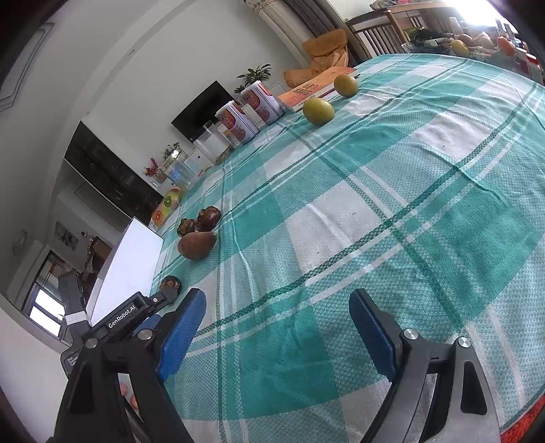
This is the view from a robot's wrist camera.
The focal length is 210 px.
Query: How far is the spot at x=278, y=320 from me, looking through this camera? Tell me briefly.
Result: About 15.2 cm.
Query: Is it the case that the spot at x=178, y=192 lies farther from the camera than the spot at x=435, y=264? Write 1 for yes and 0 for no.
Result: 1
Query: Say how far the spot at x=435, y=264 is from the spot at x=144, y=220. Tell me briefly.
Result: About 383.9 cm apart.
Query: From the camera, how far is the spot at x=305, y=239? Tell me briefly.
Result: Roughly 18.8 cm from the viewpoint.
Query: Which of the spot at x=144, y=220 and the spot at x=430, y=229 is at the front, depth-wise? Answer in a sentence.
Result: The spot at x=430, y=229 sits closer.
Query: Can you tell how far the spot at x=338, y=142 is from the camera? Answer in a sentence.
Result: Its depth is about 25.3 cm.
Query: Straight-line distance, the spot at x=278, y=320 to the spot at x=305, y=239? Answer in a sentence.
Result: I get 7.6 cm.
